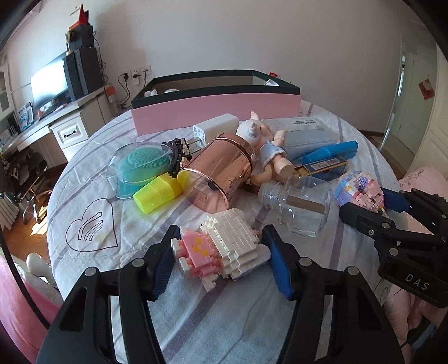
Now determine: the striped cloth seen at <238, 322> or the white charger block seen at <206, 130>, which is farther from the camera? the white charger block
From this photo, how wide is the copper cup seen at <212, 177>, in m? ~0.039 m
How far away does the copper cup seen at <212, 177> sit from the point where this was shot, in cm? ~11.1 cm
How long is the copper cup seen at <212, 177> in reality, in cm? ~6.6 cm
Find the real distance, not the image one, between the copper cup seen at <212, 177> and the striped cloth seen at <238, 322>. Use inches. ~3.6 in
